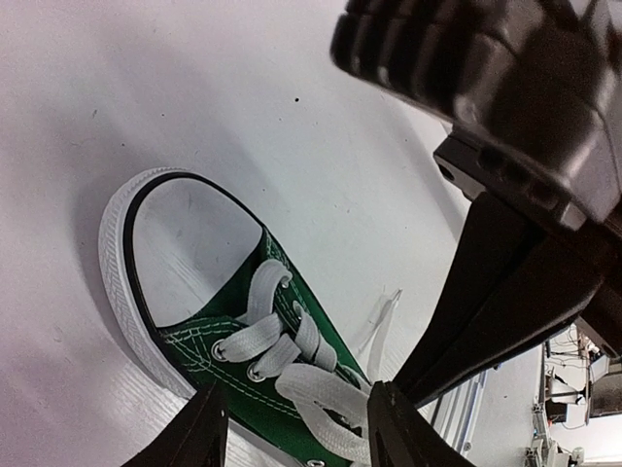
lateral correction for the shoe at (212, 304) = left
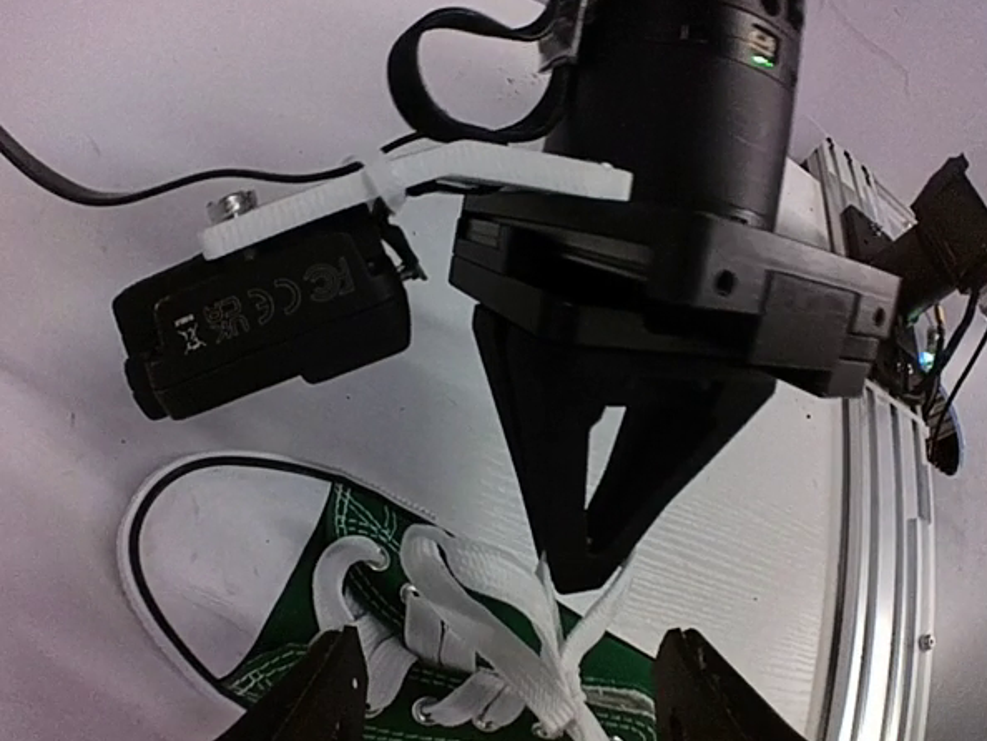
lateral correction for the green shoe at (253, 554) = left
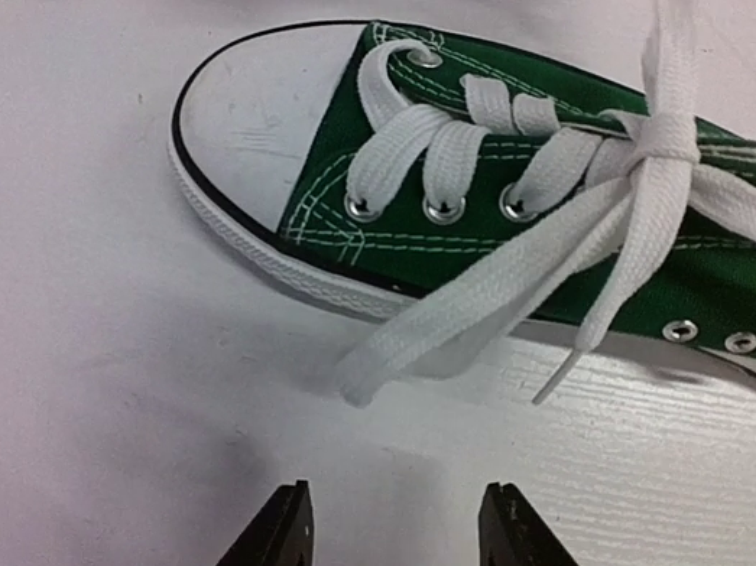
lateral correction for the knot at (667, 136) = right
